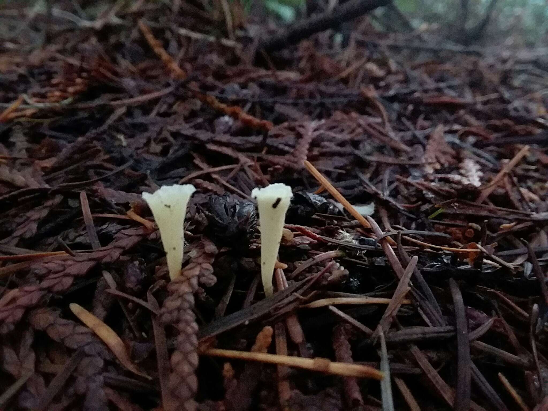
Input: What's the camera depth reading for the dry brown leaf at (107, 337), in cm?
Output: 7.8 centimeters.
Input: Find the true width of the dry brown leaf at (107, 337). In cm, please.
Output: 0.2 centimeters.
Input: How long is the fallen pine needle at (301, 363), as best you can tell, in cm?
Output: 2.5 centimeters.
